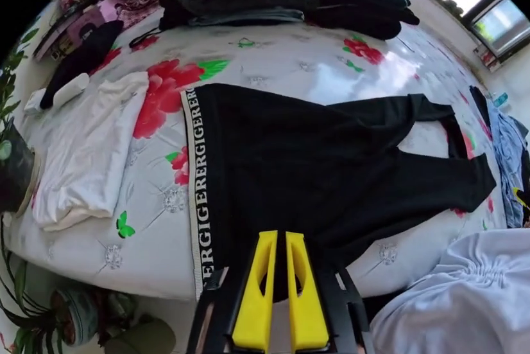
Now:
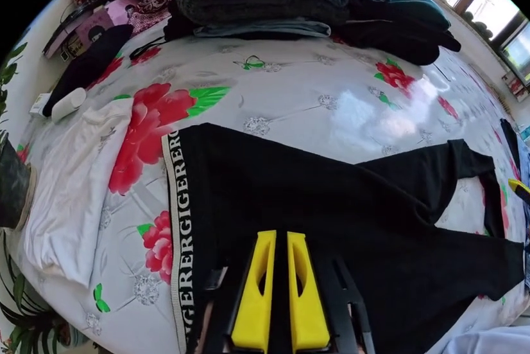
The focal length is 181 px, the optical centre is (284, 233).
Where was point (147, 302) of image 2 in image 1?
[176, 210]
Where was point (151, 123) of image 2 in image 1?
[169, 86]
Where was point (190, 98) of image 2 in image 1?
[199, 68]
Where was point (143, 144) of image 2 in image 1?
[163, 101]
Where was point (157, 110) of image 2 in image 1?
[172, 78]
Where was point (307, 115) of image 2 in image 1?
[292, 76]
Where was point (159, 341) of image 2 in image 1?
[186, 247]
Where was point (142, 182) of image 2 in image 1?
[167, 126]
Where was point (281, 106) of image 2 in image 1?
[272, 71]
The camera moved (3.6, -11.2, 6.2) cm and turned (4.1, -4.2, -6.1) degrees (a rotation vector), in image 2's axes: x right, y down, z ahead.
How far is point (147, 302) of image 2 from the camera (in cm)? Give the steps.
Same point in image 1: (176, 210)
Lens distortion: too large to triangulate
Depth ≈ 17.2 cm
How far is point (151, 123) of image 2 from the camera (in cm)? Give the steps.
Same point in image 1: (169, 86)
Lens distortion: too large to triangulate
Depth ≈ 21.1 cm
